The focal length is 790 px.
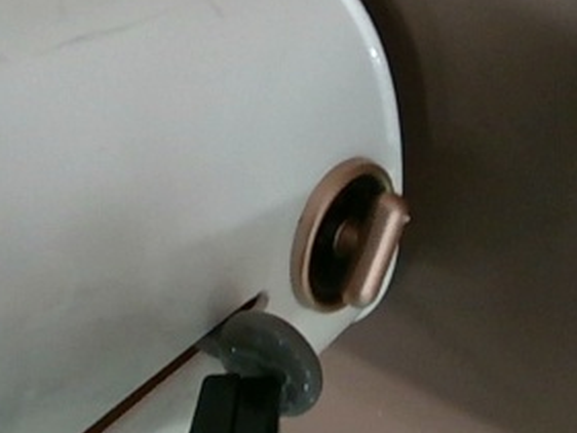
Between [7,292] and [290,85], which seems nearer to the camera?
[7,292]

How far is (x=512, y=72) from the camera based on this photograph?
191mm

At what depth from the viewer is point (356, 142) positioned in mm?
193

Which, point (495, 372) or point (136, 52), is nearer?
point (136, 52)

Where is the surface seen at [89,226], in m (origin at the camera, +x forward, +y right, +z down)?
(0.142, -0.035, 0.002)

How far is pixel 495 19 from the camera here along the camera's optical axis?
187 mm

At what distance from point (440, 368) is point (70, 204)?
0.525ft

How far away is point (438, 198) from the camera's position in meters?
0.228

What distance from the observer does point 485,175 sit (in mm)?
213

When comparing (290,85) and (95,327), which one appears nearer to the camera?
(95,327)

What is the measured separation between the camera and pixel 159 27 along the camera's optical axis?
162mm

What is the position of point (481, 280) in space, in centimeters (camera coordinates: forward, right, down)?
(23.3, 5.6, 1.8)

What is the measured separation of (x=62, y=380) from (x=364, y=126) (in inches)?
3.66

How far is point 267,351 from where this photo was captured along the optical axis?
0.525ft

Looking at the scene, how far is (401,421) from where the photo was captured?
29.4cm

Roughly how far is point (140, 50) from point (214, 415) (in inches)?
2.84

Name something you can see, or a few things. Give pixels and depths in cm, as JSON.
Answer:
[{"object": "toaster button", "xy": [267, 356], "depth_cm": 16.0}]
